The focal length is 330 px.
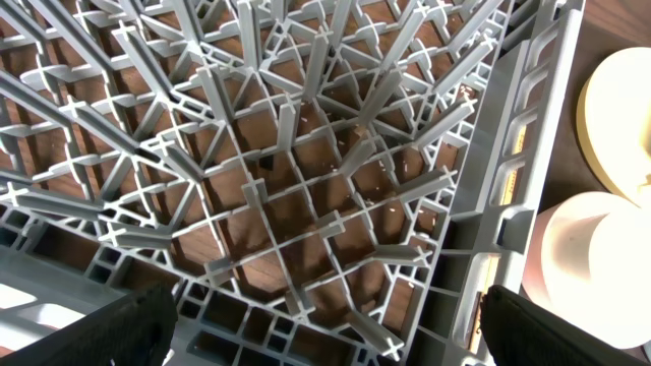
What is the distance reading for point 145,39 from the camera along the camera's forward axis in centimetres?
27.5

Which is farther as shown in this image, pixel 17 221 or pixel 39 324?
pixel 17 221

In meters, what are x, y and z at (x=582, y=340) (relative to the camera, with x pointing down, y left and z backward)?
(0.030, -0.049, -0.063)

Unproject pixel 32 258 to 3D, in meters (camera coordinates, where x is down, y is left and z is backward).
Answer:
(0.054, 0.211, -0.233)

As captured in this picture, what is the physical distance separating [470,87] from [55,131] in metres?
0.363

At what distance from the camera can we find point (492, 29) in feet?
1.085

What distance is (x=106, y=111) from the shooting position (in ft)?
0.840

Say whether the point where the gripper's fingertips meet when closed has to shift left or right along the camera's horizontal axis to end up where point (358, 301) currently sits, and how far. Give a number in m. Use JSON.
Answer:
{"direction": "right", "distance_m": 0.026}

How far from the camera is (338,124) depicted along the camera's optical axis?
0.284 metres

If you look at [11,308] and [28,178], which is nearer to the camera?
[11,308]

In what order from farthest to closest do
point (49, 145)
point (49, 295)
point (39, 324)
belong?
1. point (49, 145)
2. point (49, 295)
3. point (39, 324)

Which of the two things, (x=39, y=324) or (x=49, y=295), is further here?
(x=49, y=295)

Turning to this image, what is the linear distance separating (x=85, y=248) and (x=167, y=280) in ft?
0.211

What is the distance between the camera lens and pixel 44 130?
25.8 cm

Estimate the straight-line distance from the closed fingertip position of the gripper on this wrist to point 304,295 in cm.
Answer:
16.9

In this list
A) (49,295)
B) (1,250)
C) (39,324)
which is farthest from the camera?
(1,250)

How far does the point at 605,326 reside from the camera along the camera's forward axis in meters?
0.230

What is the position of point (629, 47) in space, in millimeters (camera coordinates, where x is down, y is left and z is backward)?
(-150, -332, -361)

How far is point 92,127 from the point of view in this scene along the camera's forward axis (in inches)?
7.70

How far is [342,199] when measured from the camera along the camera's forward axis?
0.284 metres

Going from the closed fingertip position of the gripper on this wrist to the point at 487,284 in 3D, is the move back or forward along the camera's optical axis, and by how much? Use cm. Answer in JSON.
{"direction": "forward", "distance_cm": 12.2}

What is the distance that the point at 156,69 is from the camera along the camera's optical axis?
23.4cm

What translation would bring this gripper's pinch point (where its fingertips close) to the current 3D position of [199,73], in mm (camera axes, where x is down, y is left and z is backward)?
(-100, 76, -103)

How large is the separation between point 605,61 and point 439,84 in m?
0.193

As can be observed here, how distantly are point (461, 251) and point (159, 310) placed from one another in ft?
0.709

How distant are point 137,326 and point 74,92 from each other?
27.0 centimetres

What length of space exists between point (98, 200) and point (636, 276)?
1.239 ft
